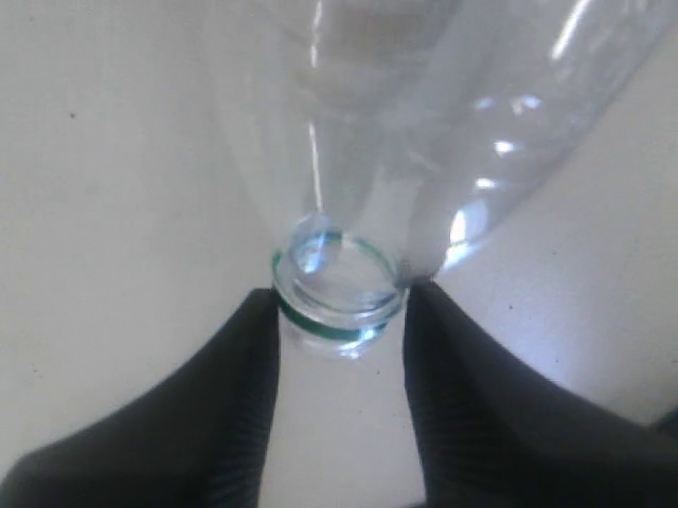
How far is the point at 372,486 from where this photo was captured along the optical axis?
266mm

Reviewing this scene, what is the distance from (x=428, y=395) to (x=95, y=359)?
138 mm

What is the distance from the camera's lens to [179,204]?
5.81 inches

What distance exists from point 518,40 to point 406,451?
0.191 m

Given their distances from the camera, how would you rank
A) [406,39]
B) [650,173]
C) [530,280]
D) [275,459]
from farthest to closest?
[275,459] → [530,280] → [650,173] → [406,39]

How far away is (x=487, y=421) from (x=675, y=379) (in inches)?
7.31

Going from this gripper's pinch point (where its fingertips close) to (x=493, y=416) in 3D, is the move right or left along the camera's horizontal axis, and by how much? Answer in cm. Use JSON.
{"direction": "right", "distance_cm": 1.8}

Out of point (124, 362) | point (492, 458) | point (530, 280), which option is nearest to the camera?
point (492, 458)

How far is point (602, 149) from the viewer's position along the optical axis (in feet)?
0.453

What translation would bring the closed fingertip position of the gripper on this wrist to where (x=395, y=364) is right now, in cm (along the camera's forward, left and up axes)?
(7.9, -2.1, -1.9)

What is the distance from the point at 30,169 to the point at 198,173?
44 millimetres

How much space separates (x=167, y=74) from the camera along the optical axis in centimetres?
12.3

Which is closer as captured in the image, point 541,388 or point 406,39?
point 541,388

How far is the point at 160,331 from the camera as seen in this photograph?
184mm

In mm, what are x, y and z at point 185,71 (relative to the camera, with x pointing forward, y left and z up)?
(122, 35, 37)

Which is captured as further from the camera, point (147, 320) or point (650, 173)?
point (147, 320)

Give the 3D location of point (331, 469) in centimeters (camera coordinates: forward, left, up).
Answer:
(25.4, 0.3, -11.6)

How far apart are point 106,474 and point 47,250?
0.121 m

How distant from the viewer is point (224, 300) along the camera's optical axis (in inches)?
6.86

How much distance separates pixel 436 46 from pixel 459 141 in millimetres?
27

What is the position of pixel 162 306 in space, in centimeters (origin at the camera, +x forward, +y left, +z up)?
(17.6, 5.8, -2.5)

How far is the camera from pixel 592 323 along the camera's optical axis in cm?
18.5

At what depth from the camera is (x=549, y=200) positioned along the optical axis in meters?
0.149

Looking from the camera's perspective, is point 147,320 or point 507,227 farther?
point 147,320

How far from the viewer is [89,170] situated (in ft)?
0.459

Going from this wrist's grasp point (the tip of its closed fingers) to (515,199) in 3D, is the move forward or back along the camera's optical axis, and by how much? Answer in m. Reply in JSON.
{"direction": "forward", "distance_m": 0.030}

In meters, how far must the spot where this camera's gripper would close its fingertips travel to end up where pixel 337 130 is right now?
0.060
